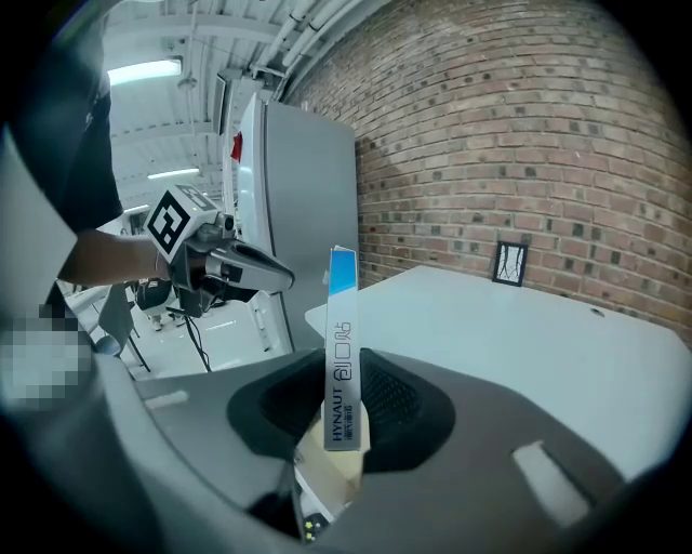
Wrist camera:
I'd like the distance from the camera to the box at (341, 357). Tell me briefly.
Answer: The box at (341, 357) is at a depth of 102 mm.
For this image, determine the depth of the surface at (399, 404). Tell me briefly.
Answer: From the lens, the surface at (399, 404) is about 63 mm away.
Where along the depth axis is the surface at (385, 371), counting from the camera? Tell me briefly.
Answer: Along the camera's viewing axis, the surface at (385, 371) is 78 mm out.
